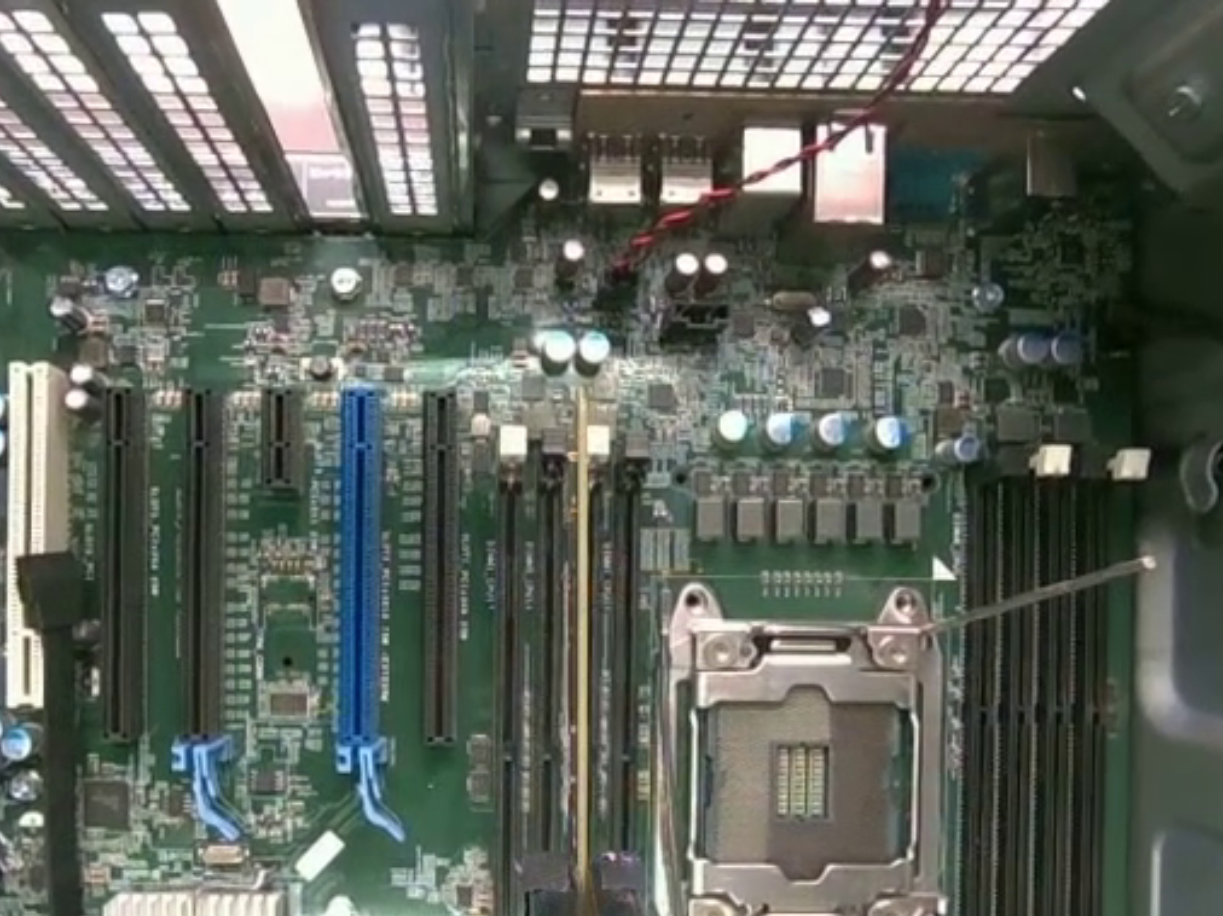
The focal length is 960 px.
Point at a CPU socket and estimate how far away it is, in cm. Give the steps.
Pixel: (803, 731)
Edges: (656, 773), (941, 780)
Size in the image = sqrt((941 - 656)^2 + (780 - 773)^2) = 285 px
True size ≈ 7.6 cm
Distance from the camera = focal length * true size / size in the image = 960 * 7.6 / 285 = 25.6 cm
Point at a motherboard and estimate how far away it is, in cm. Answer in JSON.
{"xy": [496, 554], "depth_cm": 24.9}
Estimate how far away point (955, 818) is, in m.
0.254
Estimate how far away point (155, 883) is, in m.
0.249
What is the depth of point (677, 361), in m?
0.252
